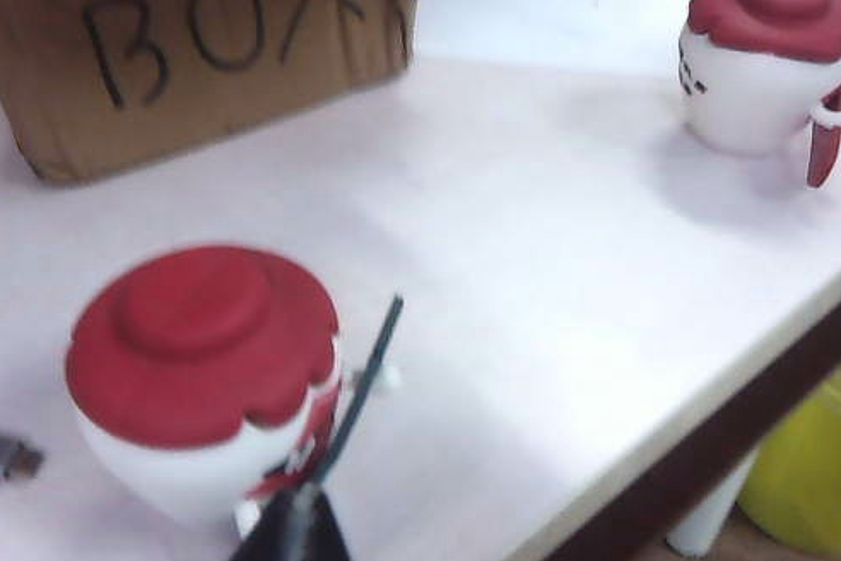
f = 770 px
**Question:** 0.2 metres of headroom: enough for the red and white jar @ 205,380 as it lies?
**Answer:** yes

